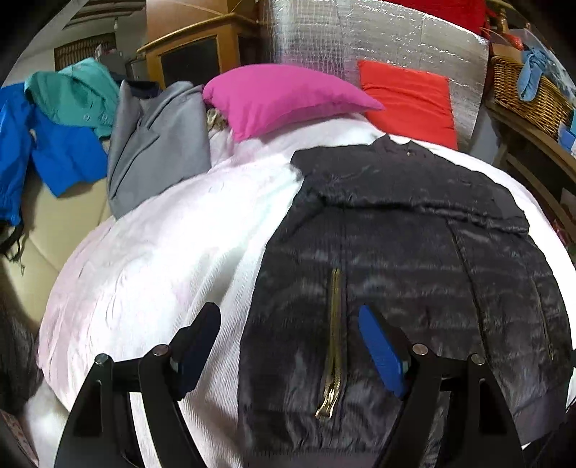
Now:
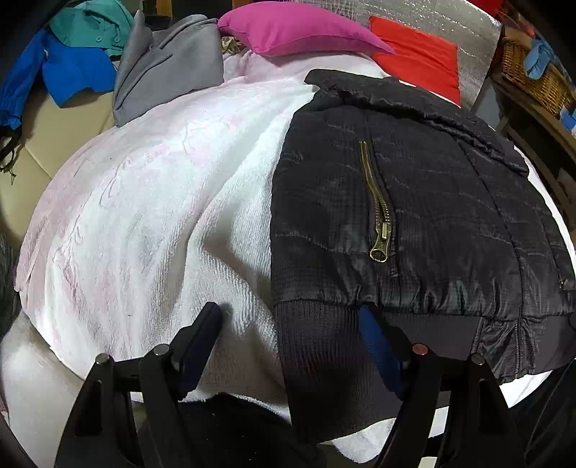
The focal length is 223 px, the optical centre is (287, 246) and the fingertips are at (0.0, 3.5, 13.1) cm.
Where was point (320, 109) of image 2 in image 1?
[296, 228]
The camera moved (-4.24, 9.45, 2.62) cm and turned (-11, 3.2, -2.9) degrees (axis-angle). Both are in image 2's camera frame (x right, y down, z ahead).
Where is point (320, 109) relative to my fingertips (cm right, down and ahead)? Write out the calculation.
Same point in image 1: (296, 228)
Lens distortion: too large to triangulate
Depth by eye ≈ 23.3 cm
Right of the camera ≈ 4.0 cm
Down from the camera ≈ -16.8 cm
Offset = (right, down, depth) - fingertips = (4.0, -16.8, 23.3) - (0.0, 3.5, 13.1) = (4.0, -20.3, 10.2) cm
Between the fingers? no
